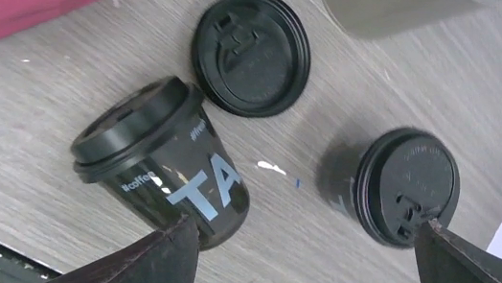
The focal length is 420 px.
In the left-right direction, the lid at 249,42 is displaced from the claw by forty-four millimetres to the left.
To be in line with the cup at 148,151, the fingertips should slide eighty-four millimetres to the left.
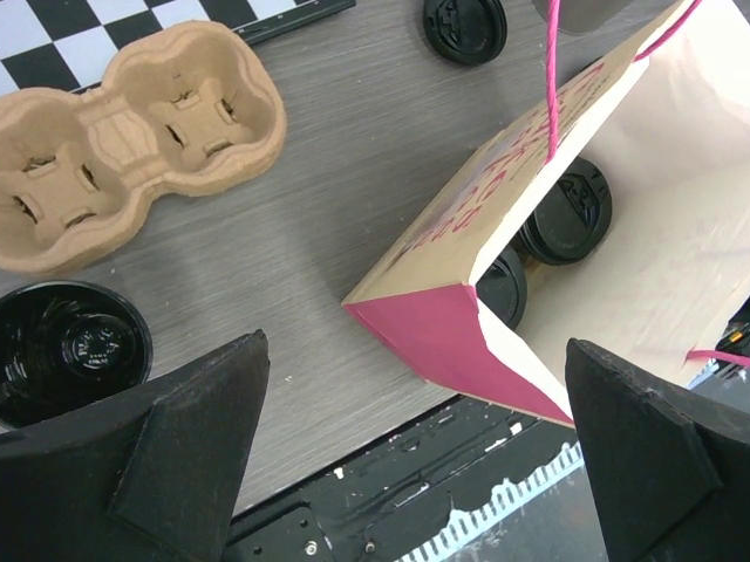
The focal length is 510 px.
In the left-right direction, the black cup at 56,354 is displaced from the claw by two hundred forty-seven millimetres to the left.
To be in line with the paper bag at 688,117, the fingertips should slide one hundred sixty-eight millimetres to the right.
